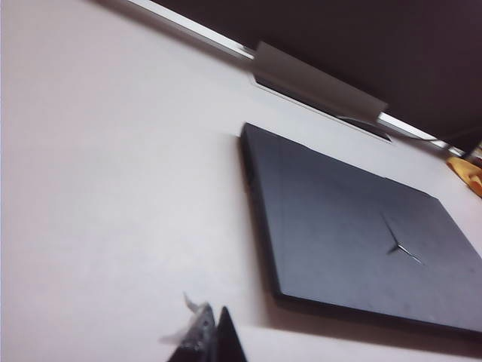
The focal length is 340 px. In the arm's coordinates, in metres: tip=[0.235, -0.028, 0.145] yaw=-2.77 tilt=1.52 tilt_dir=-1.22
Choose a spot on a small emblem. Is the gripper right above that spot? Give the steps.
Small emblem: pixel (399, 247)
Where the gripper would land: below the image
Error right in the image ≈ 0.248 m
Error up in the image ≈ 0.239 m
Image right, in the arm's axes = (cos(yaw), sin(yaw)) = (cos(-2.77), sin(-2.77)) = (-0.932, -0.363)
Image up, in the arm's axes = (-sin(yaw), cos(yaw)) = (0.363, -0.932)
Move = error right × image right + error up × image up = 0.248 × (-0.932, -0.363) + 0.239 × (0.363, -0.932) = (-0.144, -0.313) m
Target = tip + move = (0.235, -0.028) + (-0.144, -0.313) = (0.091, -0.341) m
Distance to move = √((-0.144)² + (-0.313)²) = 0.345 m
Lined up (within 0.02 m)? 0.345 ≥ 0.02, so no
